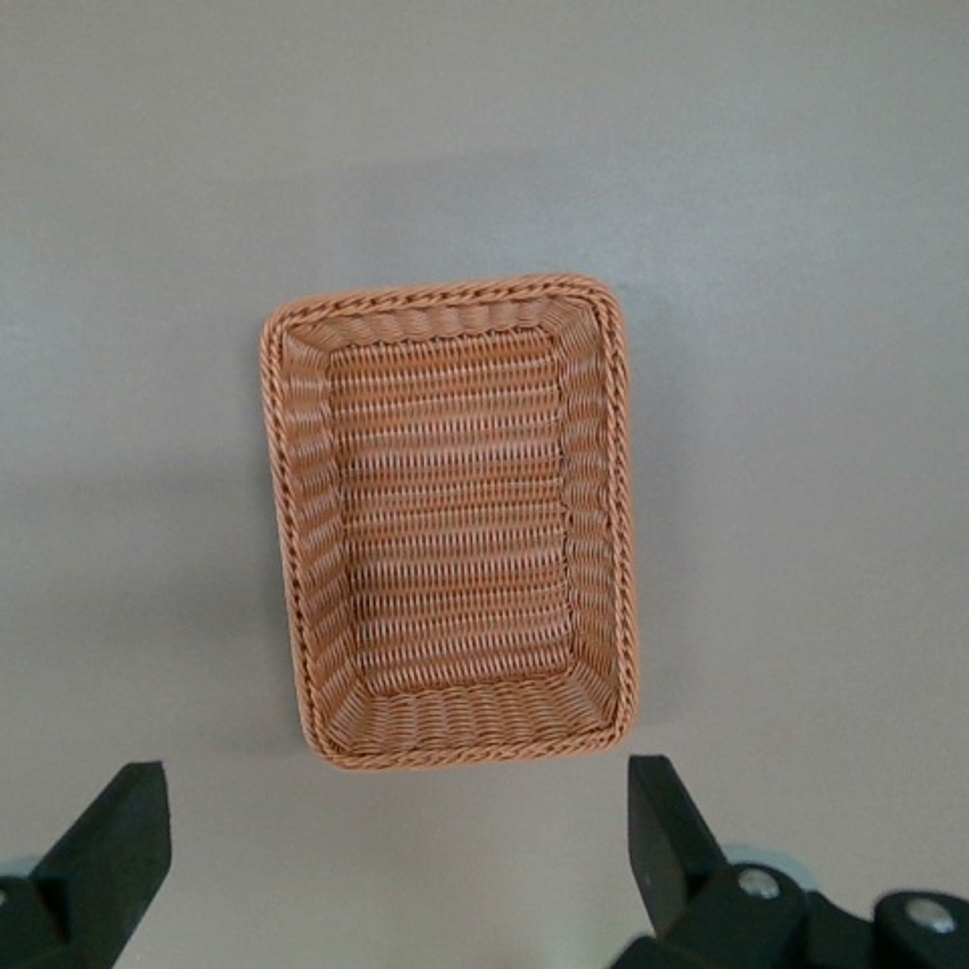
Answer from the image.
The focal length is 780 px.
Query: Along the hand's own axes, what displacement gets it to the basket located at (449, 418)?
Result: right: 1.3 centimeters; up: 6.2 centimeters; forward: 43.2 centimeters
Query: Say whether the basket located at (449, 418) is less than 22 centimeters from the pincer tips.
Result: no
